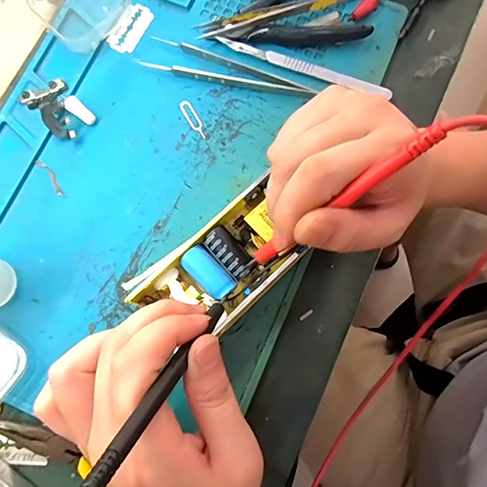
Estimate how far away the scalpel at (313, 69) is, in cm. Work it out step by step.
Edges: (213, 39), (392, 96)
True span ~ 14.0 cm
Apparent span = sqrt((392 - 213)**2 + (96 - 39)**2) = 188 px
Focal length ~ 400 px
Depth = focal length * true span / apparent span = 400 * 14.0 / 188 = 29.8 cm
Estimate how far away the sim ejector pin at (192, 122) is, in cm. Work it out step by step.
Edges: (182, 101), (205, 139)
True span ~ 3.3 cm
Apparent span = sqrt((205 - 182)**2 + (139 - 101)**2) = 44 px
Depth = focal length * true span / apparent span = 400 * 3.3 / 44 = 30.0 cm
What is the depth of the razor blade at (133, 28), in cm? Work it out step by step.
Edges: (144, 5), (116, 51)
True span ~ 4.1 cm
Apparent span = sqrt((144 - 116)**2 + (51 - 5)**2) = 54 px
Depth = focal length * true span / apparent span = 400 * 4.1 / 54 = 30.4 cm
